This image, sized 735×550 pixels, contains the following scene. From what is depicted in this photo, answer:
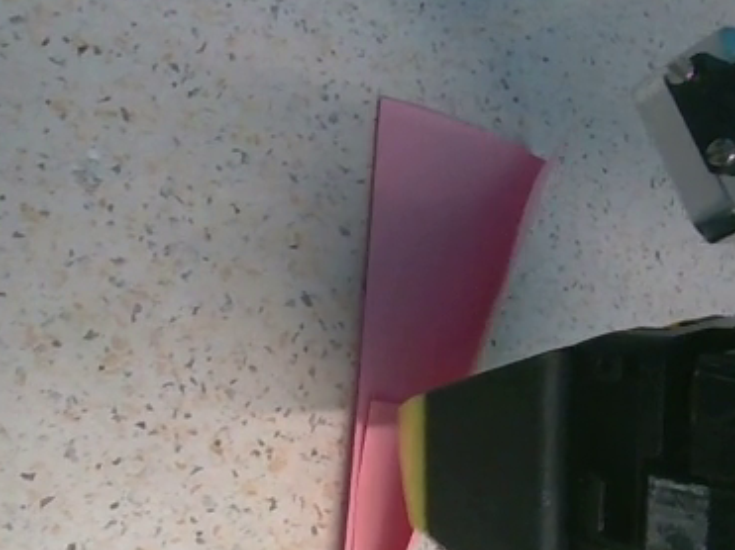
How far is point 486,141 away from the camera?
29.0 centimetres

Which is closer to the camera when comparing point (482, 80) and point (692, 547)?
point (692, 547)

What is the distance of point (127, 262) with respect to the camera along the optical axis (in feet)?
0.645

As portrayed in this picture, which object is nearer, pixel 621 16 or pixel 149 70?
pixel 149 70

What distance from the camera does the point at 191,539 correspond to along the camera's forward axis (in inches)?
7.79

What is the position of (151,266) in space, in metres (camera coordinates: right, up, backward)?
(-0.057, 0.002, -0.201)

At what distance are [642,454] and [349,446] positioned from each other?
101 mm

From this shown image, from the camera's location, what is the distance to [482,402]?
175 mm

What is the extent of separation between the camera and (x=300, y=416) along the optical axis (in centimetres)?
22.5

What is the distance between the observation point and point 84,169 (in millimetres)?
193

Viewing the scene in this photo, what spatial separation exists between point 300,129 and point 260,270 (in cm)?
4.6

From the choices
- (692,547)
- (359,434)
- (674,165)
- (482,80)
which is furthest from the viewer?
(482,80)

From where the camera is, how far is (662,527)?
15.1cm

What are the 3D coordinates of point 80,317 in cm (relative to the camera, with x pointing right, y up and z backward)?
(-7.2, -1.0, -18.7)

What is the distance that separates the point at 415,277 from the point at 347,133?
52 mm

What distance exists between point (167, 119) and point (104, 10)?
0.031 meters

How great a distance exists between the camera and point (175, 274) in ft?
0.672

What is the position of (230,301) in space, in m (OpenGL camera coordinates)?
(-0.039, -0.008, -0.215)

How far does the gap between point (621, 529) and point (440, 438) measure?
0.146ft

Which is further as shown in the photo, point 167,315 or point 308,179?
point 308,179

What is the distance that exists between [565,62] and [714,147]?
0.537 feet

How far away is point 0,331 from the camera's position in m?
0.174

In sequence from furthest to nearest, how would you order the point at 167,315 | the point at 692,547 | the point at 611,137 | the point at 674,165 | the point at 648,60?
the point at 648,60
the point at 611,137
the point at 167,315
the point at 674,165
the point at 692,547
